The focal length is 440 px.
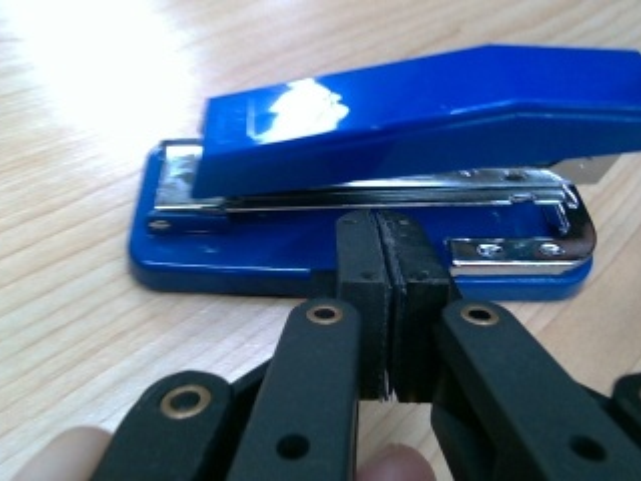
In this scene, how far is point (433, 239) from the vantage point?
11.9 centimetres

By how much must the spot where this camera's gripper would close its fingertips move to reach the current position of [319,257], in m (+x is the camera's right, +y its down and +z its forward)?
(-0.013, -0.002, 0.001)

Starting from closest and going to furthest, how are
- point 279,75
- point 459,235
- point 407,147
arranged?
point 407,147 < point 459,235 < point 279,75

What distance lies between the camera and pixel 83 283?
0.116 meters

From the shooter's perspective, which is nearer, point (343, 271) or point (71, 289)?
point (343, 271)

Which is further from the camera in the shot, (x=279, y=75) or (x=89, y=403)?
(x=279, y=75)

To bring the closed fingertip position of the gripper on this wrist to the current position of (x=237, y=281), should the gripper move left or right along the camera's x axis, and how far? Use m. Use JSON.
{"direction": "left", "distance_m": 0.034}

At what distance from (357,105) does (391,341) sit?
5.8cm

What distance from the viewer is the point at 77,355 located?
0.105 metres

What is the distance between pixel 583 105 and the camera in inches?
3.60

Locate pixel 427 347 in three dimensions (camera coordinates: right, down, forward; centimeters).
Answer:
(1.7, 1.7, 6.7)

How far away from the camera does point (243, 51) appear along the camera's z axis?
0.602 feet

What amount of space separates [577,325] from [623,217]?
0.173ft

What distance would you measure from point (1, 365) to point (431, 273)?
0.334ft

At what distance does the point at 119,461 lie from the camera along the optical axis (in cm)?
4.1

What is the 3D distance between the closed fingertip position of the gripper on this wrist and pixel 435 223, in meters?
0.024

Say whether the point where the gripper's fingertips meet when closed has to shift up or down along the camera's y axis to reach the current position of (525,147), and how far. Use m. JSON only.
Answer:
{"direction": "up", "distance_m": 0.028}

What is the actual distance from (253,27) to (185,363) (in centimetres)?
15.4

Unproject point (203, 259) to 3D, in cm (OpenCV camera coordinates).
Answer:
(-3.0, 0.5, 11.2)

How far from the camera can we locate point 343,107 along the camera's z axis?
101 millimetres

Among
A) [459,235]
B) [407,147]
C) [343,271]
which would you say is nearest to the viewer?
[343,271]

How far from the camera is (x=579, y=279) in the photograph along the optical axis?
0.392 feet

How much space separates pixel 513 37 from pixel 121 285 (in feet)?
0.694

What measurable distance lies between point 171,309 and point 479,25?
0.203m

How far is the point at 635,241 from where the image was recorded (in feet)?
0.467

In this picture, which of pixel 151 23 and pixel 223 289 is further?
pixel 151 23

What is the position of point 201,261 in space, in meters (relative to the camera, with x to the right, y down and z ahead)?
(-0.030, 0.005, 0.112)
